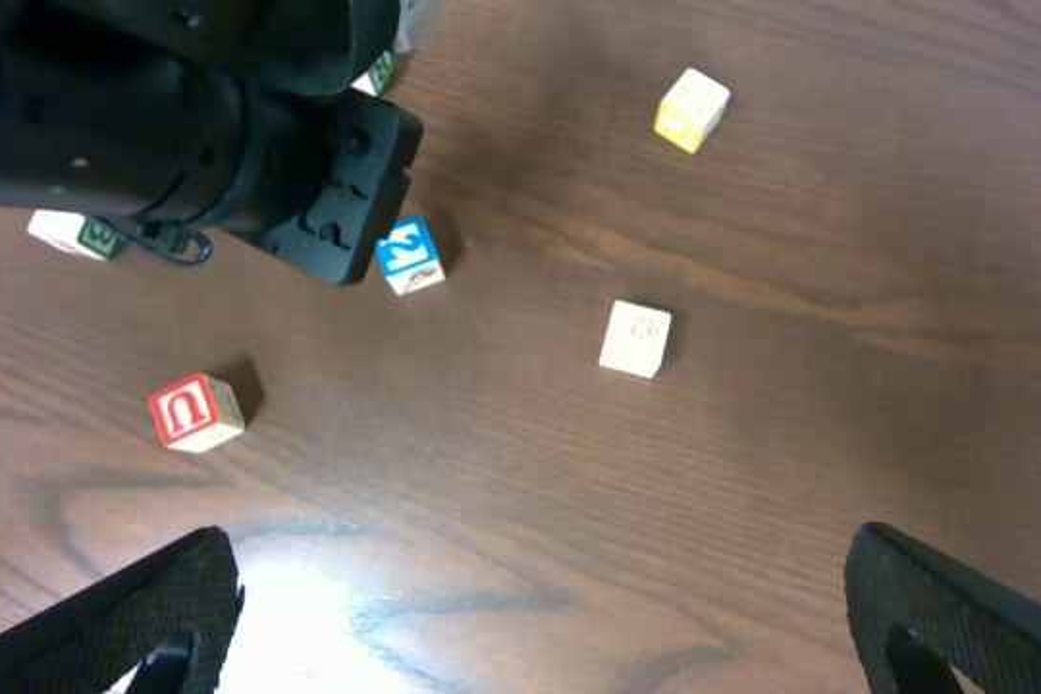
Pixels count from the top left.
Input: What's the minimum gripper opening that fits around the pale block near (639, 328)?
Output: Somewhere near 3.0 cm.
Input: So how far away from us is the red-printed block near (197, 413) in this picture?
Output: It's about 32.0 cm away.
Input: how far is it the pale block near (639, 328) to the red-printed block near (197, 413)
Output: approx 23.1 cm
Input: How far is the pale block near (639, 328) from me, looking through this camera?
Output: 32.5 cm from the camera.
